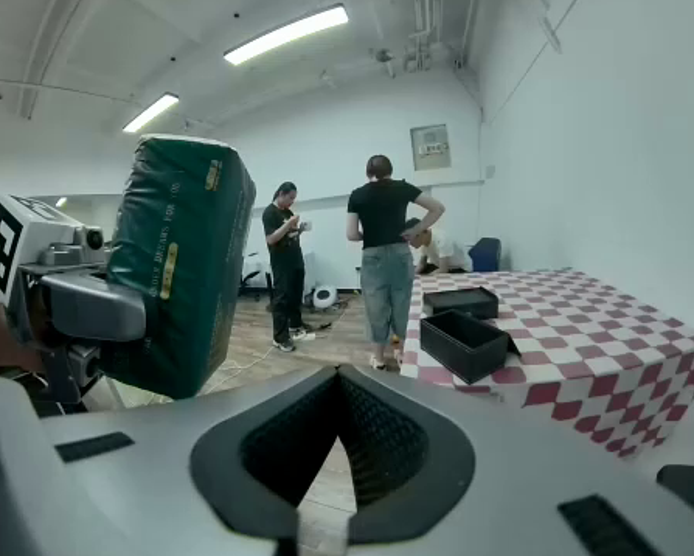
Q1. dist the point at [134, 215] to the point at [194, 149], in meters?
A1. Approx. 0.05 meters.

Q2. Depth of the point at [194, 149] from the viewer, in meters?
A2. Approx. 0.11 meters.

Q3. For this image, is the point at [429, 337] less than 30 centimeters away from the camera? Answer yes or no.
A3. No.

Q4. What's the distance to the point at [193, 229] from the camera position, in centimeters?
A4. Approx. 12 centimeters.

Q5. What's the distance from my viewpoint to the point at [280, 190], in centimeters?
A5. Approx. 220 centimeters.

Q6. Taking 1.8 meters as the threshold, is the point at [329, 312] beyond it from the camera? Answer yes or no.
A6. Yes.

